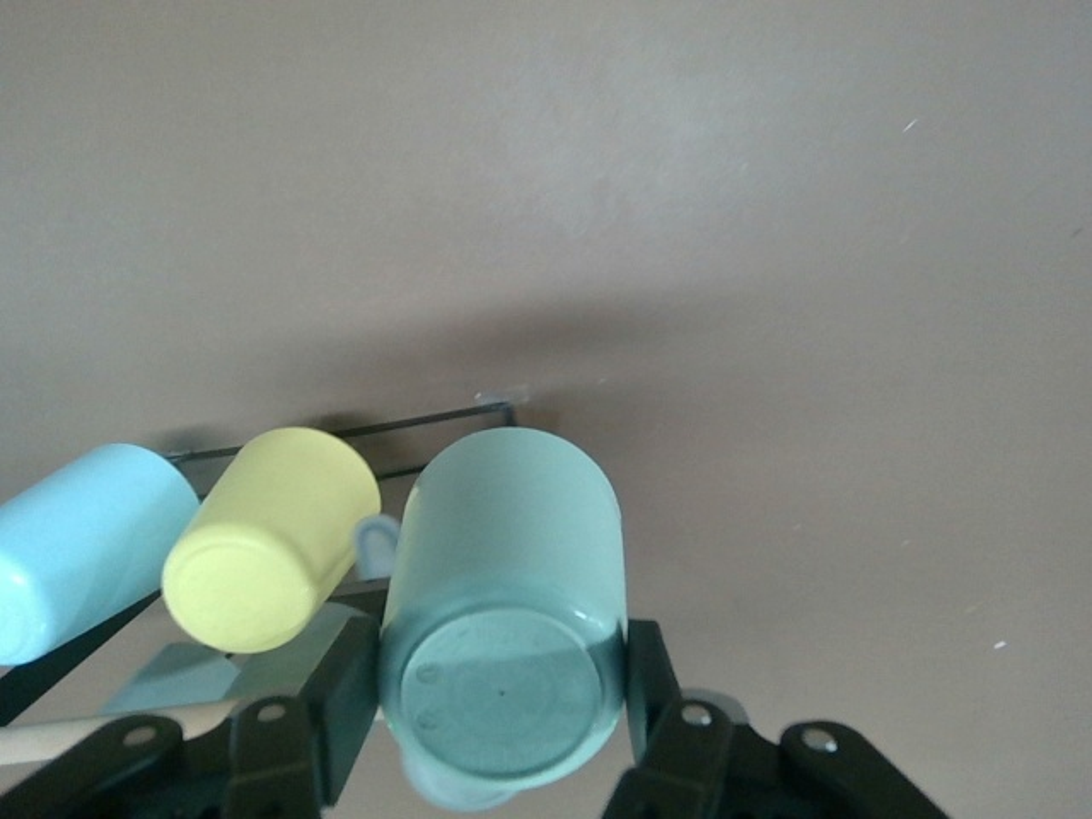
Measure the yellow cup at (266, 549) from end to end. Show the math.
Real size ≈ 10.2 cm
Edges: (204, 642), (339, 441)
Apparent size = sqrt((339 - 204)^2 + (642 - 441)^2) = 242 px
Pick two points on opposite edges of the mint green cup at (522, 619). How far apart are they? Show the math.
Real size ≈ 5.4 cm
Edges: (384, 619), (625, 619)
Apparent size = 625 - 384 = 241 px
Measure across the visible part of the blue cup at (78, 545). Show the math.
Real size ≈ 6.3 cm
Edges: (41, 482), (117, 611)
Apparent size = sqrt((117 - 41)^2 + (611 - 482)^2) = 150 px
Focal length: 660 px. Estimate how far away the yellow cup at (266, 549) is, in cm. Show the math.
Depth = focal length * real size / apparent size = 660 * 10.2 / 242 = 27.8 cm
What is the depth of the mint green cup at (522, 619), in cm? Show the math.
Depth = focal length * real size / apparent size = 660 * 5.4 / 241 = 14.8 cm
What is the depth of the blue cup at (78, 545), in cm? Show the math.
Depth = focal length * real size / apparent size = 660 * 6.3 / 150 = 27.7 cm
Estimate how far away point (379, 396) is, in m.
0.389
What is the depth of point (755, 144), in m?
0.346
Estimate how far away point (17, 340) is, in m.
0.386
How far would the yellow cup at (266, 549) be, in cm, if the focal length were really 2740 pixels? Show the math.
Depth = focal length * real size / apparent size = 2740 * 10.2 / 242 = 115.5 cm
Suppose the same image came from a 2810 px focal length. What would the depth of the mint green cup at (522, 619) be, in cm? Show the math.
Depth = focal length * real size / apparent size = 2810 * 5.4 / 241 = 63.0 cm
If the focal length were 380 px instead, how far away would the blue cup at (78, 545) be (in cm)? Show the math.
Depth = focal length * real size / apparent size = 380 * 6.3 / 150 = 16.0 cm
